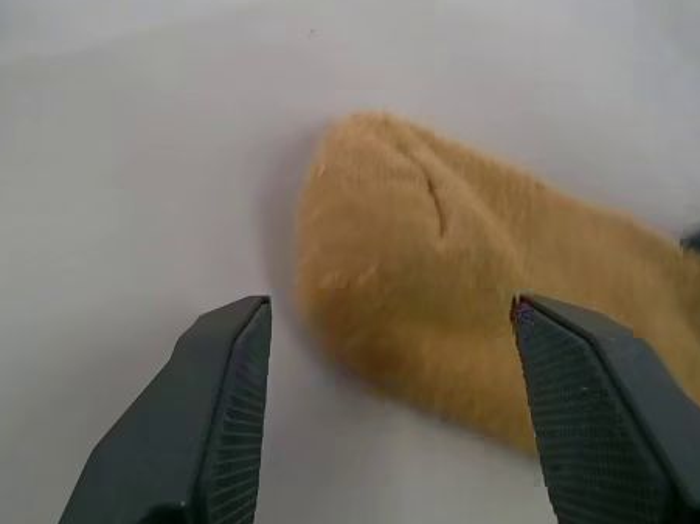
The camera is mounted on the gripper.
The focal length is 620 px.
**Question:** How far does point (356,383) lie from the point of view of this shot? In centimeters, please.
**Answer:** 11.9cm

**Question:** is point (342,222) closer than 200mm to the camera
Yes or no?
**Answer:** yes

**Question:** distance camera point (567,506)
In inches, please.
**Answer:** 3.1in

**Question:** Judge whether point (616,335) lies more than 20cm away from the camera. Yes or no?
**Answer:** no

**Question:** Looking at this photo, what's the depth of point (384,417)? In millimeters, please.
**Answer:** 115mm

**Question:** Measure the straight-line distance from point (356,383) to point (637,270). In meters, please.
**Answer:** 0.100m

